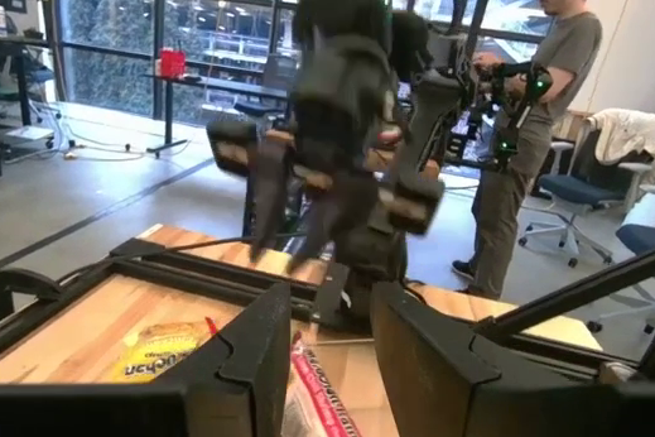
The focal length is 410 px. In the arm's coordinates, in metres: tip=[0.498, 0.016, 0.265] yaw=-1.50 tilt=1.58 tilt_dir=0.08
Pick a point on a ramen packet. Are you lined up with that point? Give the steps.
Ramen packet: at (163, 345)
Going straight down, the gripper lands: below the image
Gap right in the image ≈ -0.121 m
Gap up in the image ≈ 0.251 m
Image right, in the arm's axes = (cos(yaw), sin(yaw)) = (cos(-1.50), sin(-1.50)) = (0.071, -0.997)
Image up, in the arm's axes = (-sin(yaw), cos(yaw)) = (0.997, 0.071)
Move = gap right × image right + gap up × image up = -0.121 × (0.071, -0.997) + 0.251 × (0.997, 0.071) = (0.242, 0.138) m
New position = tip + move = (0.498, 0.016) + (0.242, 0.138) = (0.740, 0.154) m
Length of the move = √(0.242² + 0.138²) = 0.279 m
Lined up (within 0.02 m)? 0.279 ≥ 0.02, so no
